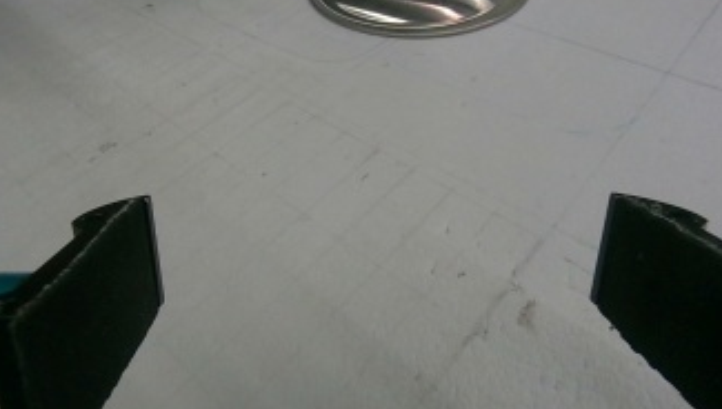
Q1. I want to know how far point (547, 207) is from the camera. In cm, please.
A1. approx. 20 cm

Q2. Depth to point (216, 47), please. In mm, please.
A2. approx. 279 mm

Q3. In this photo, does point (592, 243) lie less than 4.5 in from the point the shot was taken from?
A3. no

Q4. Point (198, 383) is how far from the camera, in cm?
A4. approx. 15 cm

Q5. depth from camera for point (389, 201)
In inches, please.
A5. approx. 8 in

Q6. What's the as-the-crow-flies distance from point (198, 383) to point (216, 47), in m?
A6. approx. 0.20 m

